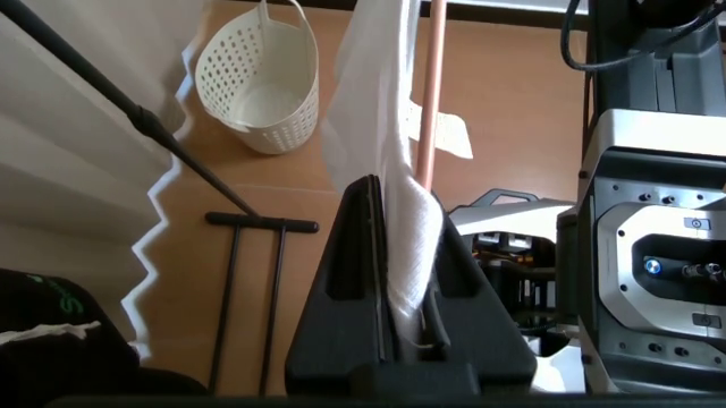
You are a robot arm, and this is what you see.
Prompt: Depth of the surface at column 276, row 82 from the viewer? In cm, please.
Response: 135.9

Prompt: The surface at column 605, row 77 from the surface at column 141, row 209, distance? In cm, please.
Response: 127.7

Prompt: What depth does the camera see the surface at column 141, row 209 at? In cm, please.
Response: 119.3

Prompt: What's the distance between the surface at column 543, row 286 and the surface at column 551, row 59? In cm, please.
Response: 89.3

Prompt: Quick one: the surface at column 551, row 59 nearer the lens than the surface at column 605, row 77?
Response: no

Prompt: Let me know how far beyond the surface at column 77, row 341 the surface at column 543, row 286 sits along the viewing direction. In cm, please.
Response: 56.7

